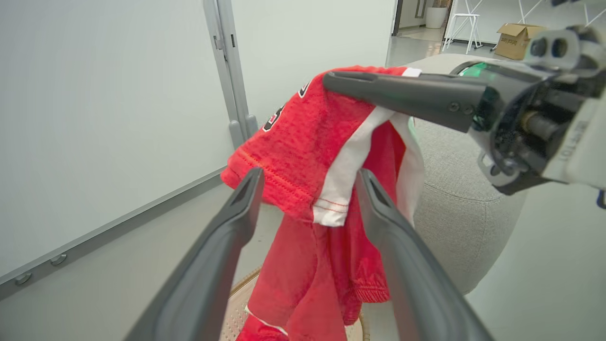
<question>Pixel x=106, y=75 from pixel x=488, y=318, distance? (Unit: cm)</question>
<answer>103.1cm.</answer>
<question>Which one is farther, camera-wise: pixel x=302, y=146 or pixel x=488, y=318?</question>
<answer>Pixel x=488, y=318.</answer>
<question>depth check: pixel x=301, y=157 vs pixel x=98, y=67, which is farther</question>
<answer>Pixel x=98, y=67.</answer>
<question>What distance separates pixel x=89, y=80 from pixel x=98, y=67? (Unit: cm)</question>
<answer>3.4cm.</answer>
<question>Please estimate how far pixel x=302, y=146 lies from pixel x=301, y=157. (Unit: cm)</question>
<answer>0.7cm.</answer>
